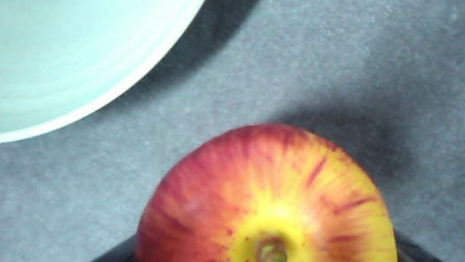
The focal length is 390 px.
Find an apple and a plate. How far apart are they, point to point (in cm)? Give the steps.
Apple: at (266, 234), depth ≈ 9.2 cm
Plate: at (81, 20), depth ≈ 15.8 cm
Difference in the image plane ≈ 10.3 cm
Depth difference = 15.8 − 9.2 = 6.6 cm
Distance = √(difference in the image plane² + depth difference²) = √(10.3² + 6.6²) = 12.2 cm
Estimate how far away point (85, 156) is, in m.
0.163
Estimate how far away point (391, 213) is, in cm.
15.1
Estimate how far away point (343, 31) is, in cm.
14.9
